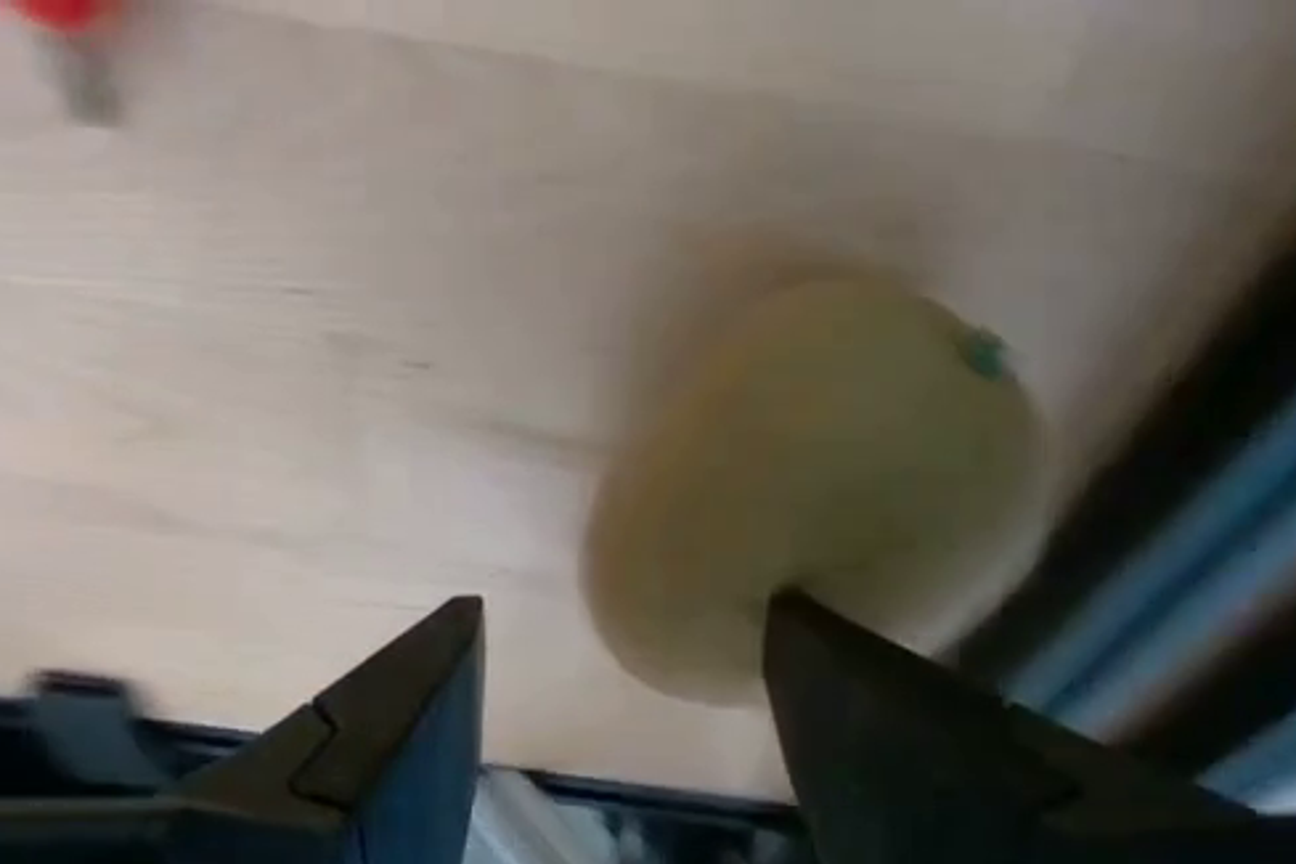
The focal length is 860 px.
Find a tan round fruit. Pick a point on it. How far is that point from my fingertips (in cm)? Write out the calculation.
Where the fingertips would meet: pixel (622, 626), depth ≈ 10.9 cm
Tan round fruit: pixel (814, 491), depth ≈ 10.4 cm
Forward = object depth − fingertip depth = 10.4 − 10.9 = -0.5 cm
Right of the fingertips ≈ 2.3 cm
Down from the fingertips ≈ -1.7 cm
Distance = √(forward² + right² + down²) = √((-0.5)² + 2.3² + (-1.7)²) = 2.9 cm
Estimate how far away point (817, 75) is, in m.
0.102
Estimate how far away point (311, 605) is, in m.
0.189
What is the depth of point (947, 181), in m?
0.109
